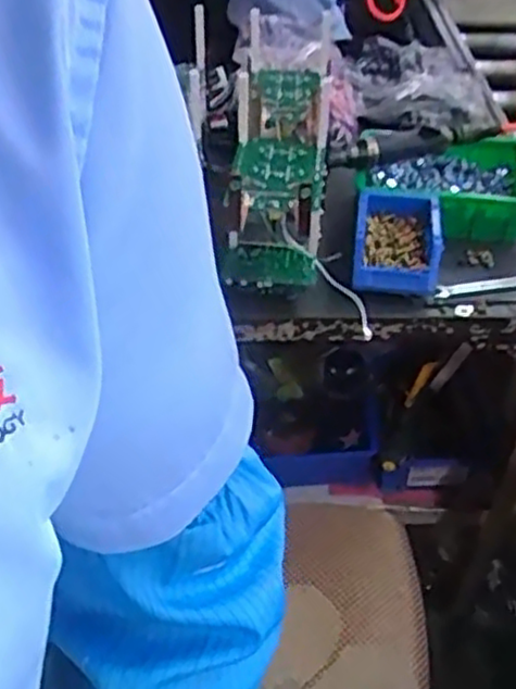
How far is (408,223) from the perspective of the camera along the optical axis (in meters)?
1.05

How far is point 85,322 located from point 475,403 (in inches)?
46.17

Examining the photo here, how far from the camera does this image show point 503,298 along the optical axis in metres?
1.02

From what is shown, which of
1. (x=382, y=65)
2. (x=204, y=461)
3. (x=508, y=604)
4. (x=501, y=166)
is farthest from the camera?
(x=382, y=65)

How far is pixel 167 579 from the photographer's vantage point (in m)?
0.31

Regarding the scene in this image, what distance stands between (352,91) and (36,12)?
1.27 meters

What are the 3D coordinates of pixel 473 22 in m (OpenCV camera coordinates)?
(0.545, -0.809, 2.045)

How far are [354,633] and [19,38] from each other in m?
0.83

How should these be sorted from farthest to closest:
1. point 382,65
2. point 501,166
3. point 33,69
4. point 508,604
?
point 382,65, point 508,604, point 501,166, point 33,69

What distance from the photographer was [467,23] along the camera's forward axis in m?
2.05

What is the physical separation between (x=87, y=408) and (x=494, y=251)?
1011 millimetres

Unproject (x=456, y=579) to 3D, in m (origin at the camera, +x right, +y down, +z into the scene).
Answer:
(0.389, 0.460, 1.477)

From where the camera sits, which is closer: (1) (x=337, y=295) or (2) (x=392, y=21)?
(1) (x=337, y=295)

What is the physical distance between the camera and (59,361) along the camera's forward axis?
0.19 meters

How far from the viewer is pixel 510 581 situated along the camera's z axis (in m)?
1.35

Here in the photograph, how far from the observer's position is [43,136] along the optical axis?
0.17 meters

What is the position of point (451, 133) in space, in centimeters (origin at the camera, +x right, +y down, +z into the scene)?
(27.8, -30.0, 114.4)

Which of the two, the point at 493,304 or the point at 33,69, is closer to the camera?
the point at 33,69

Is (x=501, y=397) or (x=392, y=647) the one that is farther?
(x=501, y=397)

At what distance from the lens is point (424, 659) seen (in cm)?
86.6

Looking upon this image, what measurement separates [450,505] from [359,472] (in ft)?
0.58

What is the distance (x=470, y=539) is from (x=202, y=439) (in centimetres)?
114.2

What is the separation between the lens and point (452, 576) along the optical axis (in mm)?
1484
